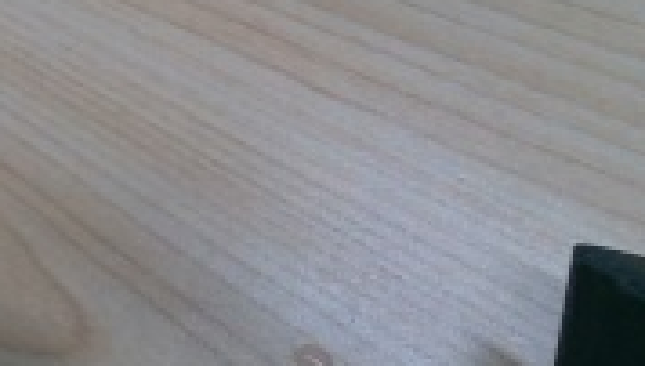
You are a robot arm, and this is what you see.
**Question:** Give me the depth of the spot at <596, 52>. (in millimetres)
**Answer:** 145mm

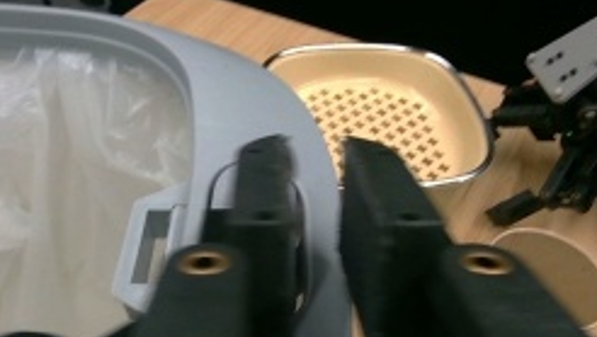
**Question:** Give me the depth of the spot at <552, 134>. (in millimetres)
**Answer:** 452mm

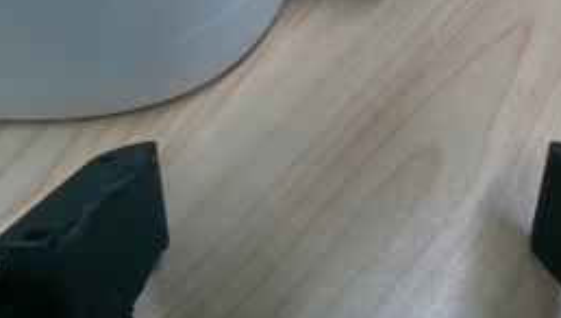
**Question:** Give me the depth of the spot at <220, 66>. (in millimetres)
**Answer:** 116mm

